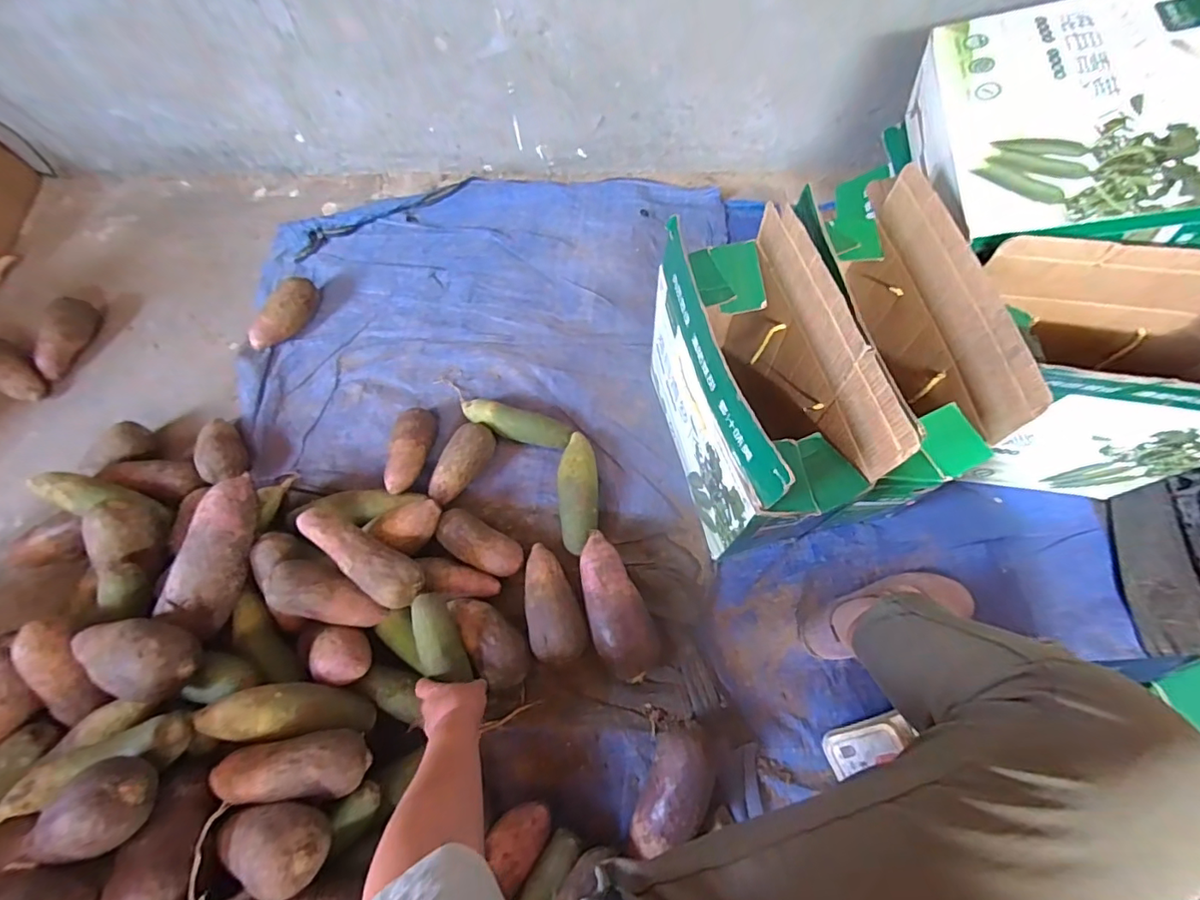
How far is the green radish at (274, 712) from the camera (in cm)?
61.7
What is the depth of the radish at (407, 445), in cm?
83.5
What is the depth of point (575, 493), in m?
0.79
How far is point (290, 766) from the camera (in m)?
0.54
